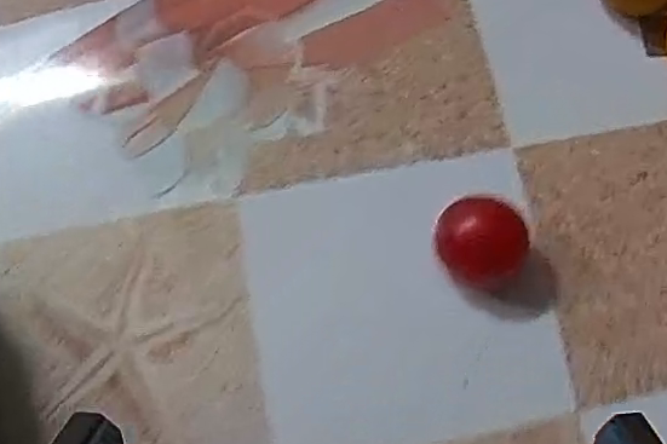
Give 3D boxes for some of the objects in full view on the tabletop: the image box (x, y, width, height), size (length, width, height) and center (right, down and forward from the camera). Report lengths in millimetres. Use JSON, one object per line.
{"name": "red cherry tomato", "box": [433, 196, 97, 92], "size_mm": [17, 17, 16], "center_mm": [31, 5, 156]}

